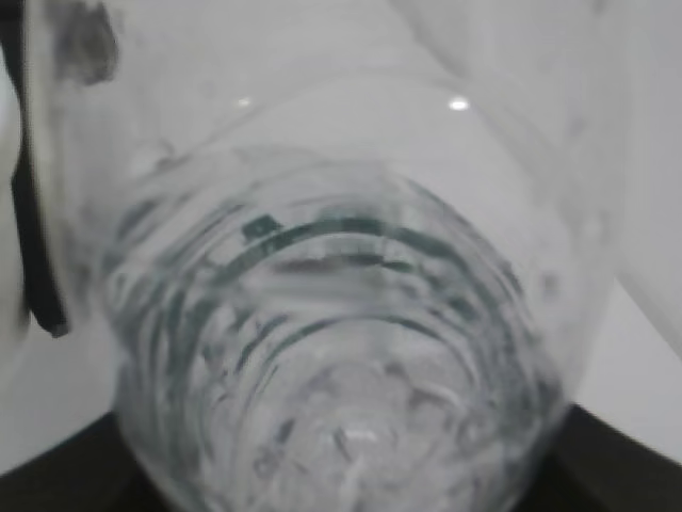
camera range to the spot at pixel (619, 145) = 42 centimetres.
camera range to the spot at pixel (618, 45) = 41 centimetres.
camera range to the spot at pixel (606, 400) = 38 centimetres.
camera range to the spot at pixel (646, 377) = 41 centimetres.
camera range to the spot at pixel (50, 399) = 24 centimetres.
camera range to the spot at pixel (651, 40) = 39 centimetres.
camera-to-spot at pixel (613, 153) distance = 42 centimetres.
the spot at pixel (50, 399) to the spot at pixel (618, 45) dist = 45 centimetres.
